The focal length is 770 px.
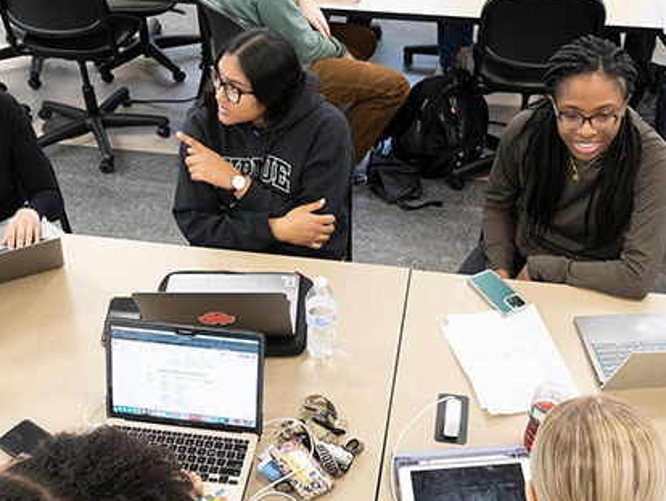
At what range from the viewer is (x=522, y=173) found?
2128mm

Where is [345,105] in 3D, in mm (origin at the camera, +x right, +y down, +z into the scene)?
(56, -608, 3296)

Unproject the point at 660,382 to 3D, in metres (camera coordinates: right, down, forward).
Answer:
(0.72, 0.29, 1.62)

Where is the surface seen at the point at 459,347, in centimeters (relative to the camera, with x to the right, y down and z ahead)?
(29, 22, 176)

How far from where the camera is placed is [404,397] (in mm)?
1648

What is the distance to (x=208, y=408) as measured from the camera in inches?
61.6

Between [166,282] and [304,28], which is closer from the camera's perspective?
[166,282]

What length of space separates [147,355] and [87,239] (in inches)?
27.1

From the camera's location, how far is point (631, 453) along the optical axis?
986mm

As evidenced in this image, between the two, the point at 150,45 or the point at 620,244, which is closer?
the point at 620,244

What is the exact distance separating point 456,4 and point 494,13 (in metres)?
0.29

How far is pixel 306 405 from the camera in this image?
163 centimetres

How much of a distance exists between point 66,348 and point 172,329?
1.42ft

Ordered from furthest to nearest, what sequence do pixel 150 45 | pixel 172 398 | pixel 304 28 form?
pixel 150 45 → pixel 304 28 → pixel 172 398

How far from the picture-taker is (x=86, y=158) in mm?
3778

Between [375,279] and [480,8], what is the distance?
172cm

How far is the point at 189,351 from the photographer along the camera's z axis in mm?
1517

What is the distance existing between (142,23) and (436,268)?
1769mm

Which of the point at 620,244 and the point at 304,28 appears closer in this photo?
the point at 620,244

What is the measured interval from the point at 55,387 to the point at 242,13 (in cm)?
178

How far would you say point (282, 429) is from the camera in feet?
5.18

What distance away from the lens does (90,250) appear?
2094 mm

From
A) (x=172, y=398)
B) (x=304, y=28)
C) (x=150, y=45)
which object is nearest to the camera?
(x=172, y=398)
